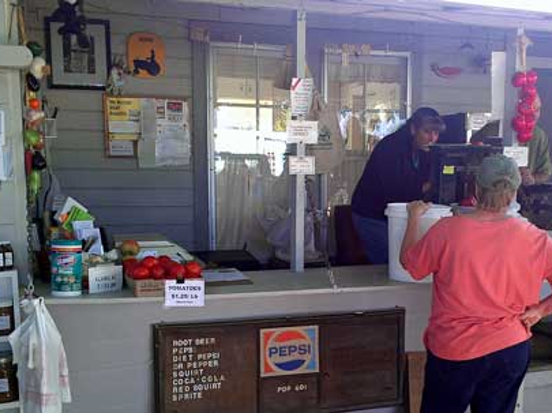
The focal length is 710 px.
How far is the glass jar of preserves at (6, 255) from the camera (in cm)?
283.2
